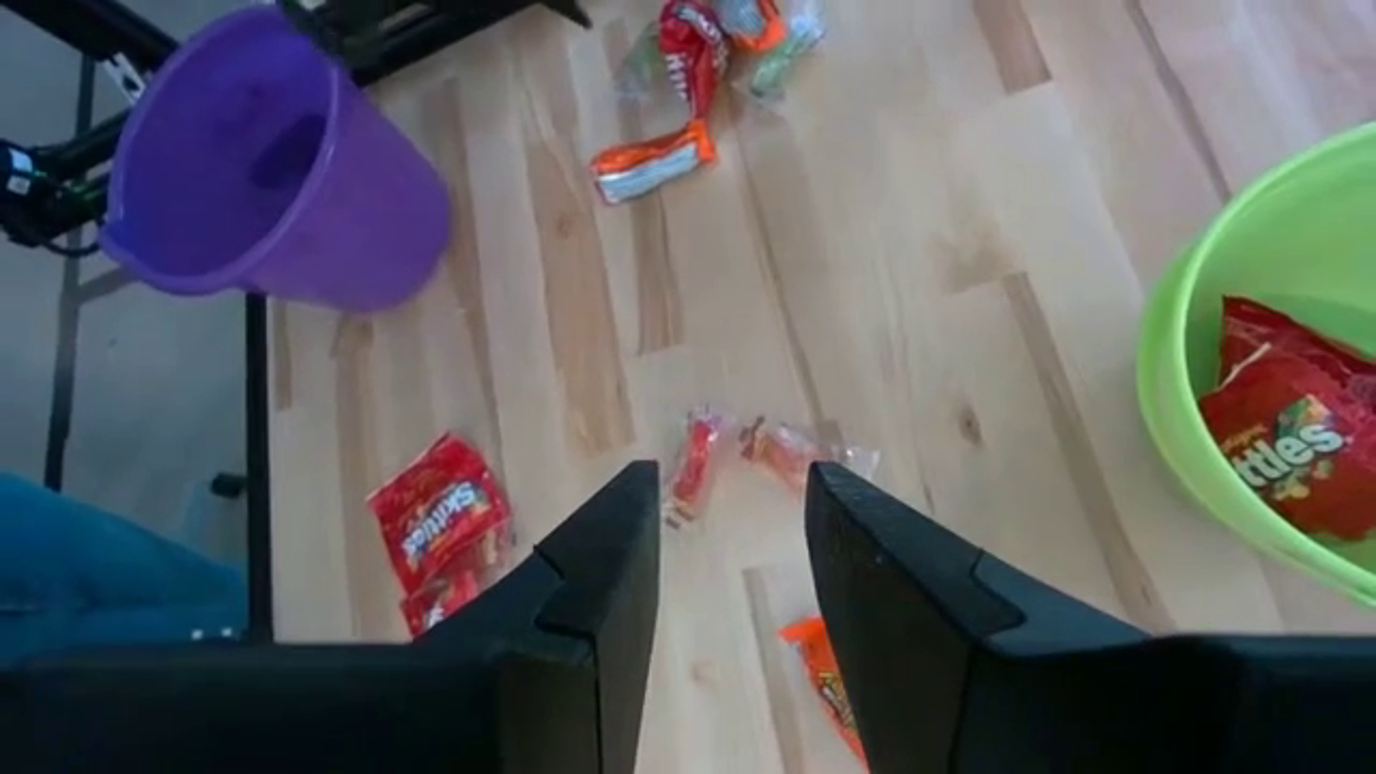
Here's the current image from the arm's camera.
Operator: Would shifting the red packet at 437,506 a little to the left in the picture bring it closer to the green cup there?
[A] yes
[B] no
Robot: B
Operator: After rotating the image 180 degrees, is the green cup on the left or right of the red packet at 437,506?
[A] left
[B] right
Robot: A
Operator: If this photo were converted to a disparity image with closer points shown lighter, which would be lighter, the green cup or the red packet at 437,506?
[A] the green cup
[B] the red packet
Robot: A
